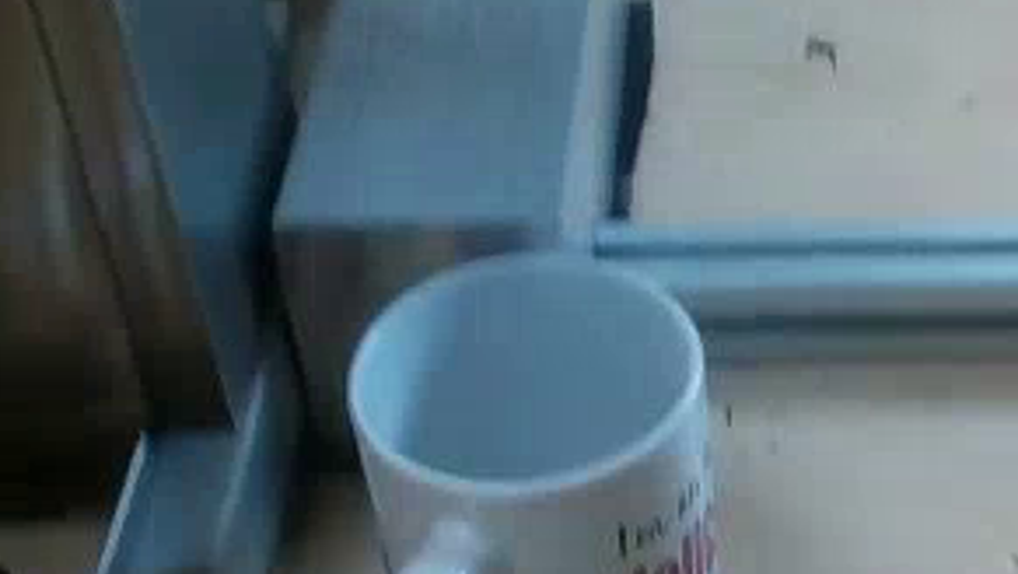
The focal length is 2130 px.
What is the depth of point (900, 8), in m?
0.753
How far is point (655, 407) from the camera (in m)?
0.505
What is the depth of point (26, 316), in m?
0.520
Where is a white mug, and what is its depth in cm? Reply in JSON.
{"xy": [533, 386], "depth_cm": 52.3}
